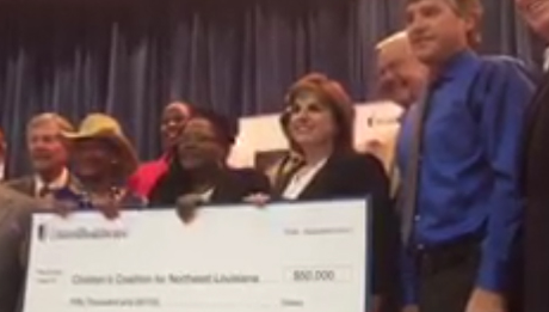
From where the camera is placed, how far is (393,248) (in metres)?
1.68

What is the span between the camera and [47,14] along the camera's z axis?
2368mm

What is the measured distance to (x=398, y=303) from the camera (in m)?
1.68

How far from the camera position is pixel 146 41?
249cm

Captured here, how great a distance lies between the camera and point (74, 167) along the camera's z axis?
1895mm

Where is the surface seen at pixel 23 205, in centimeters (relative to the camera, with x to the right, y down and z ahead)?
(-42, 8, 183)

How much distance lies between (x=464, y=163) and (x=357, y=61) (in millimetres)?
1188

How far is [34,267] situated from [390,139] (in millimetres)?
666

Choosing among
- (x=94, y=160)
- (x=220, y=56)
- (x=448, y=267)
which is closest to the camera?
(x=448, y=267)

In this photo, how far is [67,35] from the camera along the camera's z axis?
230 centimetres

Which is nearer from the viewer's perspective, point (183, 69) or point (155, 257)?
point (155, 257)

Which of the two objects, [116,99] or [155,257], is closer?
[155,257]

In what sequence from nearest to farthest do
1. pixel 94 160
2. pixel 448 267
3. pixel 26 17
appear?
pixel 448 267
pixel 94 160
pixel 26 17

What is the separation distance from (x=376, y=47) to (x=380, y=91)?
0.50 m

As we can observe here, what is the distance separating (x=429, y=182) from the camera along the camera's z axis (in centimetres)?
165

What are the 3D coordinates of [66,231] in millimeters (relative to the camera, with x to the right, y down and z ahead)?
(-330, 119, 1752)

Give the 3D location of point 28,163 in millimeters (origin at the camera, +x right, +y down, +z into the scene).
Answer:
(-445, 13, 1994)

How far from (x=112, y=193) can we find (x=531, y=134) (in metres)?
0.71

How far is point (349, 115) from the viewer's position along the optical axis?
1795 mm

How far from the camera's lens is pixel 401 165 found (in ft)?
5.62

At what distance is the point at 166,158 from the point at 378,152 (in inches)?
15.0

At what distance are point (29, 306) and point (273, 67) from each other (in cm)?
132
